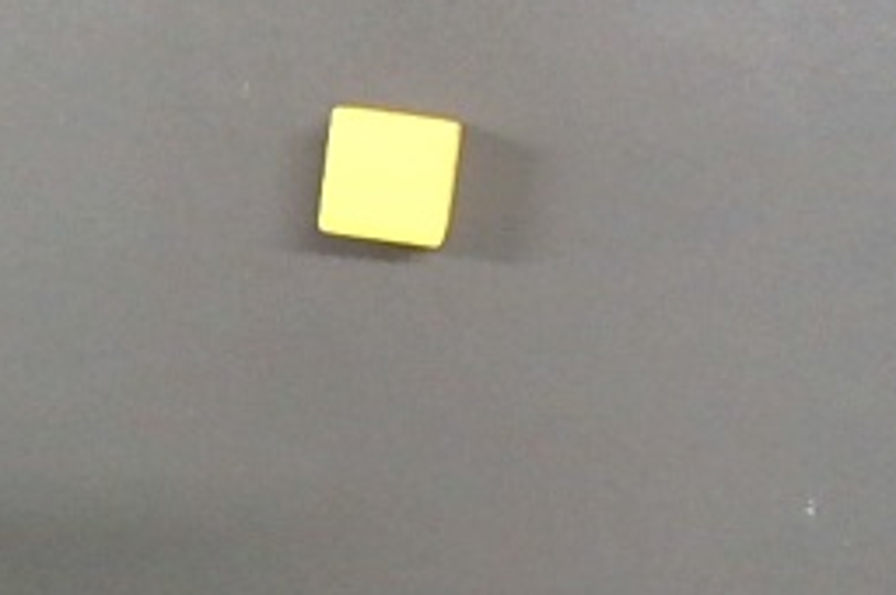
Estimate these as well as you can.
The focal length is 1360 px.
> For my lab report, what is the width of the small bright yellow cube near column 393, row 162?
1. 3.5 cm
2. 5.0 cm
3. 2.4 cm
2
> Estimate how far from the lens the small bright yellow cube near column 393, row 162 is.
1. 110.3 cm
2. 53.9 cm
3. 225.5 cm
2
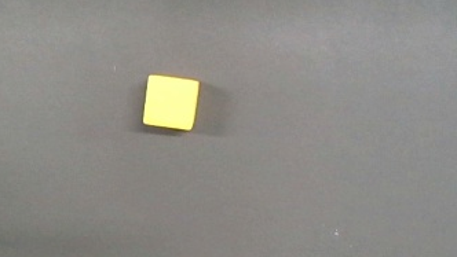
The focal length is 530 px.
> Estimate how far from the lens the small bright yellow cube near column 172, row 96 is.
1. 114.3 cm
2. 242.2 cm
3. 513.3 cm
4. 53.9 cm
4
